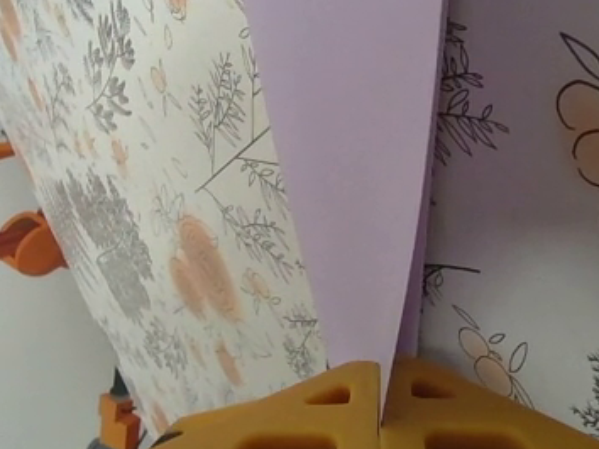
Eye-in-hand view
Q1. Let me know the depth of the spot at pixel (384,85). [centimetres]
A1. 12.3 cm

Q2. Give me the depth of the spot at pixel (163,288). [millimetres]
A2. 347 mm

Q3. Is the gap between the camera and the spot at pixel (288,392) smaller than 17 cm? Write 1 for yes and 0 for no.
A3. 1

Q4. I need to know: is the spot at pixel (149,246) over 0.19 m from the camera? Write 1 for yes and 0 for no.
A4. 1

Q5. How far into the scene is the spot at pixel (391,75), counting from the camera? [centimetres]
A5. 12.0 cm

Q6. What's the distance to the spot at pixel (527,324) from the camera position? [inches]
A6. 4.8 in

